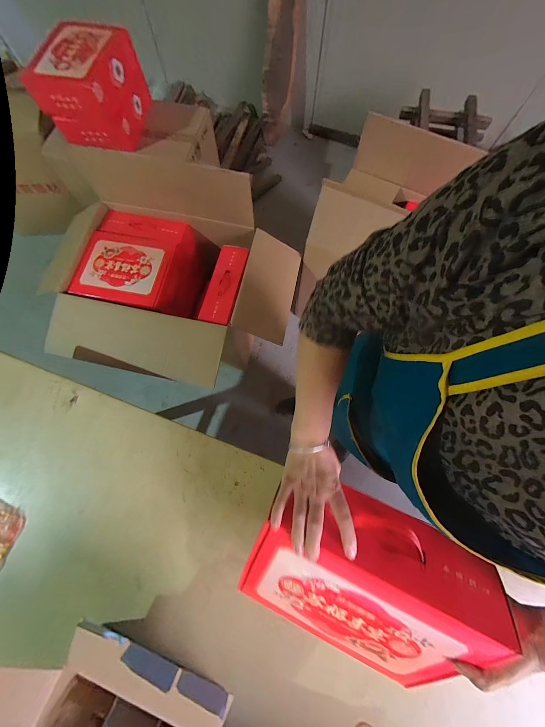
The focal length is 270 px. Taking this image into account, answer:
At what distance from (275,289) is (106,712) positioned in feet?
3.998

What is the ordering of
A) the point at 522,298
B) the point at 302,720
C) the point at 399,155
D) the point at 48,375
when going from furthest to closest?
1. the point at 399,155
2. the point at 48,375
3. the point at 302,720
4. the point at 522,298

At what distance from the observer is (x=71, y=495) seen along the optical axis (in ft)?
2.139

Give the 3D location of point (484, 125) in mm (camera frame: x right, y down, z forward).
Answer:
(1071, -1200, 1343)

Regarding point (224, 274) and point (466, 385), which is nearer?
point (466, 385)

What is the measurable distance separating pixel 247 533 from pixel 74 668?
363mm

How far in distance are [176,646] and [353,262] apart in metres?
0.789

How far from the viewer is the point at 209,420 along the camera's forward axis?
139.9cm

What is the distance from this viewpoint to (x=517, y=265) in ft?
0.528

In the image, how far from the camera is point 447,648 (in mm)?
362

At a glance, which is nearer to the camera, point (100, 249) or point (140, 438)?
point (140, 438)

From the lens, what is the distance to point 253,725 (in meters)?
0.509

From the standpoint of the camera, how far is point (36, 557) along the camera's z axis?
0.614 meters

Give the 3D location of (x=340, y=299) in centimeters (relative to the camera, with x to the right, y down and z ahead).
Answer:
(7.9, -7.4, 30.9)

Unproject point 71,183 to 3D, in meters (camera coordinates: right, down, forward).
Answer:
(-0.884, -0.791, 1.170)

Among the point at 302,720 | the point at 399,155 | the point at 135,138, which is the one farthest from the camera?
the point at 135,138

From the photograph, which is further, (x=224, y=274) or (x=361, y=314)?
(x=224, y=274)

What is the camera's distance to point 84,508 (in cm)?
64.3

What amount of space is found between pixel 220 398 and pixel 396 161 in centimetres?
126.7

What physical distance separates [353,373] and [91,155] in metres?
1.330

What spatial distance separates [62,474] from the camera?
26.16 inches

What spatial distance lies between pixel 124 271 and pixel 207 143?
0.775m

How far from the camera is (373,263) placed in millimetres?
266
